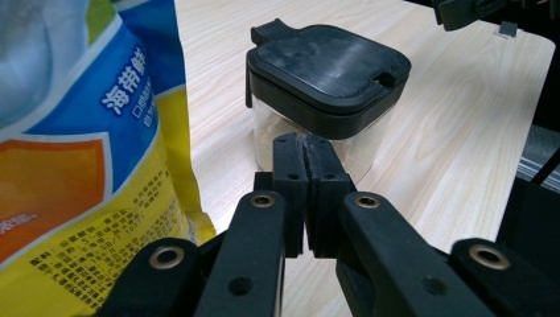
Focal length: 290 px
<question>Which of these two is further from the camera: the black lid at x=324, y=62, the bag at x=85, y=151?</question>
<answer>The black lid.</answer>
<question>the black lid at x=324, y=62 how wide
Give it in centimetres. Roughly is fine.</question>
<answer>About 9 centimetres.</answer>
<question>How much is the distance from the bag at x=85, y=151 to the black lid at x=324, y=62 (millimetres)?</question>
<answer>About 119 millimetres.</answer>
